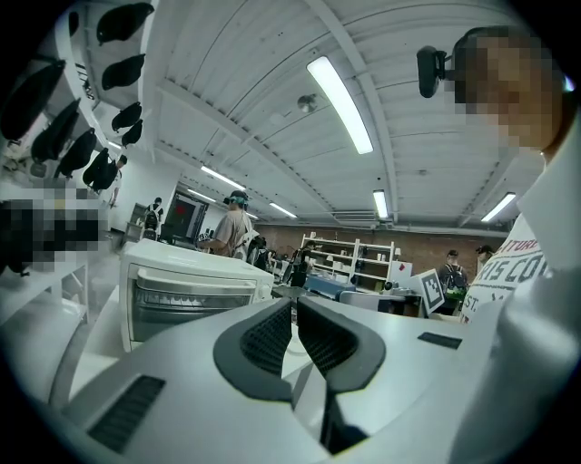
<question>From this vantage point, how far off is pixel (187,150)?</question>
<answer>Roughly 2.701 m.</answer>
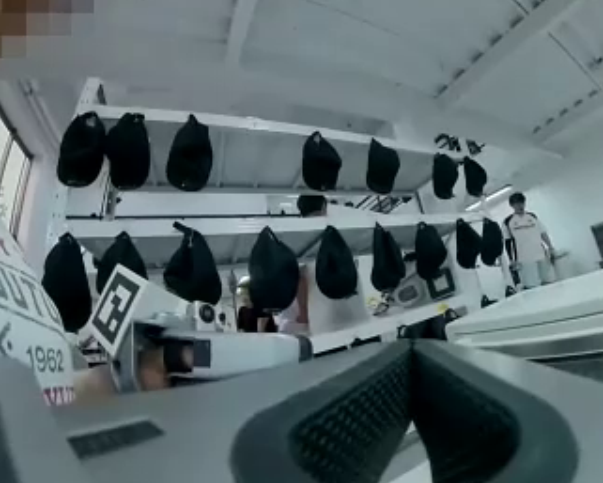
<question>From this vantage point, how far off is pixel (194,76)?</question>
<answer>Roughly 1.850 m.</answer>
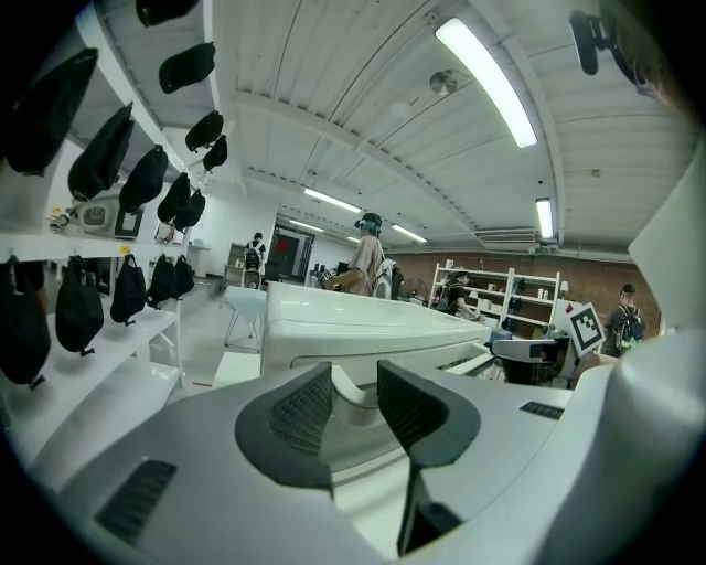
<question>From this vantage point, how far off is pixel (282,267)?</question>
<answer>Roughly 4.751 m.</answer>
